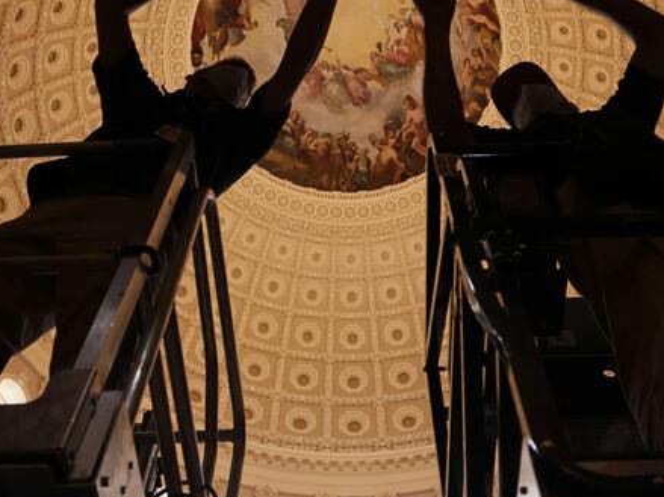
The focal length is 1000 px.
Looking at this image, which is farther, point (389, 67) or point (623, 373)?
point (389, 67)

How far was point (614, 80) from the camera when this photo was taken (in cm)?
1530

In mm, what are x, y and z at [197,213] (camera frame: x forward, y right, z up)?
(3697, -494, 128)

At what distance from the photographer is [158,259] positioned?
9.89 feet

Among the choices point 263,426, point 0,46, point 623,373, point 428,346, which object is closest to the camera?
point 623,373

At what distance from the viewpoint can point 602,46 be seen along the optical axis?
51.0 ft

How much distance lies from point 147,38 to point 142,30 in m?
0.15

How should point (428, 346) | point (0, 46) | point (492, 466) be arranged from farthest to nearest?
point (0, 46)
point (428, 346)
point (492, 466)

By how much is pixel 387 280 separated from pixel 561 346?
14.1 metres

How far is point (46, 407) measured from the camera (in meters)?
2.36

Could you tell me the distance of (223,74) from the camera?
4488 millimetres

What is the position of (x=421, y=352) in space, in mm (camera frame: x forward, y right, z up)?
(18298, 1631, -1902)

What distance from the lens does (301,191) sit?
61.2ft

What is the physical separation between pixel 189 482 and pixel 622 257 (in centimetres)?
197

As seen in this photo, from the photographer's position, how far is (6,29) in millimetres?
13942

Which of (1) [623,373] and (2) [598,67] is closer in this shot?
(1) [623,373]

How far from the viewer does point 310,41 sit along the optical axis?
187 inches

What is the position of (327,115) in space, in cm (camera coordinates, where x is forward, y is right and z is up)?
(1897, -8, 252)

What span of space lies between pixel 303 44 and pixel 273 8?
1384 centimetres

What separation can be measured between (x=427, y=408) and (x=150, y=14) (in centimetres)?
817

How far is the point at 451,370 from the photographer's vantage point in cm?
425

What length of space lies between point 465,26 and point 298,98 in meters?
3.45
